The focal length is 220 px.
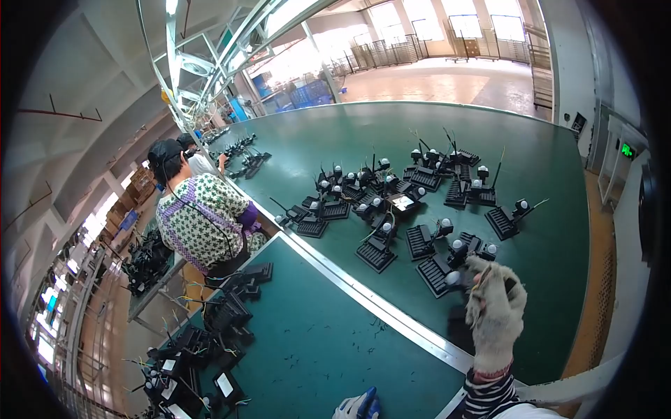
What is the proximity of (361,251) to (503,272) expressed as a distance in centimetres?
43.8

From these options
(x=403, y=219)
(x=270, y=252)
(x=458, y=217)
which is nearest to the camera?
(x=458, y=217)

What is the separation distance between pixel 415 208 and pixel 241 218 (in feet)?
2.278

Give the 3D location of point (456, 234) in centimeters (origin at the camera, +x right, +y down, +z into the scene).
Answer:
(35.7, 5.9, 52.9)

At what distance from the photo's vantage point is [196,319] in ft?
1.829

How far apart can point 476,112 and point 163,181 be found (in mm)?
1636

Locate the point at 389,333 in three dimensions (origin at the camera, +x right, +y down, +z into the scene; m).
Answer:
(0.135, 0.269, 0.413)

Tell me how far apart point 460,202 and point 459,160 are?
0.216m

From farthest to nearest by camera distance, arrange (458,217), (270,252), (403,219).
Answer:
(270,252) > (403,219) > (458,217)

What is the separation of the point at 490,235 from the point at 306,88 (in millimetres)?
4855

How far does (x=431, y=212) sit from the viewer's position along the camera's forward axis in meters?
0.634

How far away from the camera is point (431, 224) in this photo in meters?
0.567

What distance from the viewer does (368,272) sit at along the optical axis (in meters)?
0.566

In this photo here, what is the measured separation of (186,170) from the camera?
760mm

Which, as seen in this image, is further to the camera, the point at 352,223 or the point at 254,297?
the point at 352,223

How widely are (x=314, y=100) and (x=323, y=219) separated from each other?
15.691 ft

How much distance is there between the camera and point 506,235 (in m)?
0.440

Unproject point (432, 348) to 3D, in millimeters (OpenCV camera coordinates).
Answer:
(216, 284, 347)

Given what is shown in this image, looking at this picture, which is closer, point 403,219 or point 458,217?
point 458,217

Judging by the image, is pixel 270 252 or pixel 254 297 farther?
pixel 270 252

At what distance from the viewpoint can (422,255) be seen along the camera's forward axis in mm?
516

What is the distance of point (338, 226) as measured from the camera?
2.445 feet

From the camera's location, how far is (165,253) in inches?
42.00
